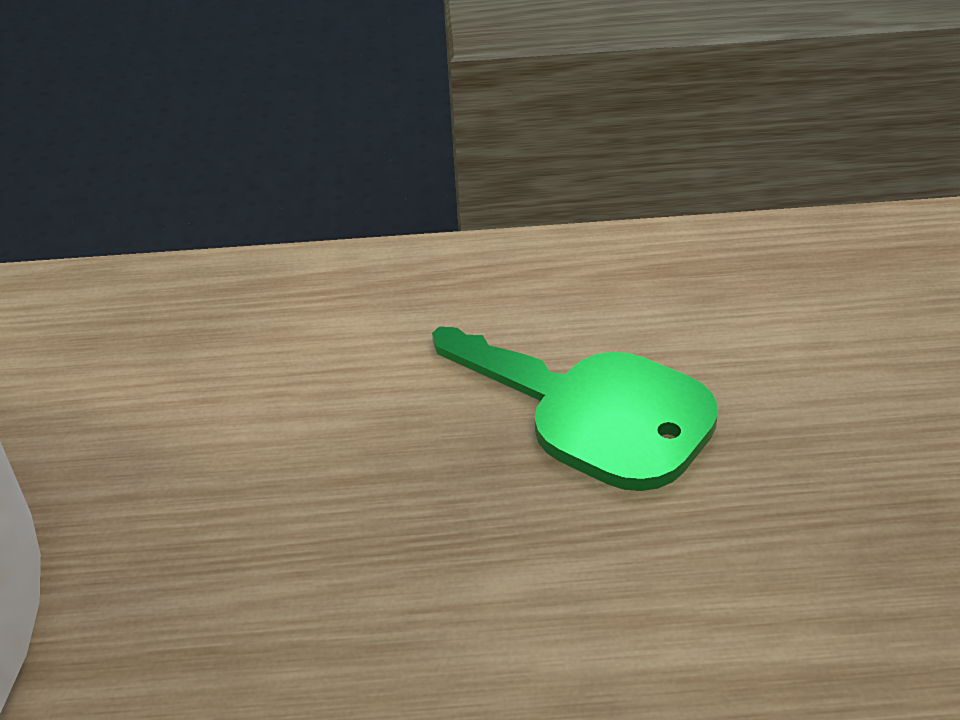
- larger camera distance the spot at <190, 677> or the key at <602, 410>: The key at <602, 410>.
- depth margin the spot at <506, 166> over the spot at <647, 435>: 1.004 m.
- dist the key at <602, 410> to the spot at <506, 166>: 1.019 m.
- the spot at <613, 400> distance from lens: 0.210 m.
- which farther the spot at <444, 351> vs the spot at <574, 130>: The spot at <574, 130>.
